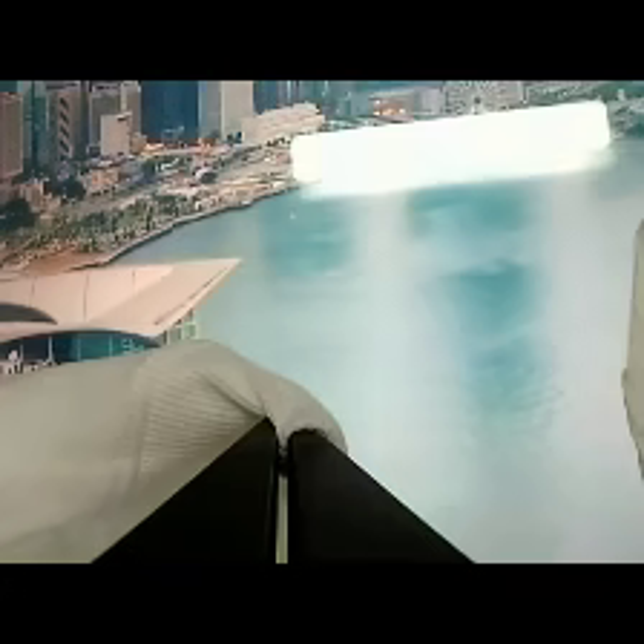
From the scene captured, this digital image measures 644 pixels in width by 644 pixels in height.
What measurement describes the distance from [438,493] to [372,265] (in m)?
0.165

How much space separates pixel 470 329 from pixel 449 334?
14 millimetres

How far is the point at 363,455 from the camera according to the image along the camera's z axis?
1.478ft

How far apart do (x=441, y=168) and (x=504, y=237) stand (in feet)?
0.224

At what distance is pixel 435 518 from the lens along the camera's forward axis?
1.415ft

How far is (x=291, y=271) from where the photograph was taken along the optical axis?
1.588ft

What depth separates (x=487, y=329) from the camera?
0.449 metres

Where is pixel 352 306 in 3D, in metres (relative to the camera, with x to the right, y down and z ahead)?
(0.052, -0.037, 0.472)

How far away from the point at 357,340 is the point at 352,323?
0.044 feet

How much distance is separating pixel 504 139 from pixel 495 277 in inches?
3.99

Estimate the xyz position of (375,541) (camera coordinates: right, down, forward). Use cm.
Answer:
(1.7, 3.3, 11.8)

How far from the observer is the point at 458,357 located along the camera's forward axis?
0.450m

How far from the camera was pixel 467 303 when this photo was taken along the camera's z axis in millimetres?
456

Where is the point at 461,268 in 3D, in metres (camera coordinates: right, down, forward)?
(0.127, -0.062, 0.461)

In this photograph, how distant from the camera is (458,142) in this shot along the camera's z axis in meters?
0.475

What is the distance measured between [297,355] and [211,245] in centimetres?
10.8

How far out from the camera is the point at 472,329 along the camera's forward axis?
45.1cm

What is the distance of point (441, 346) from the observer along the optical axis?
0.454 metres
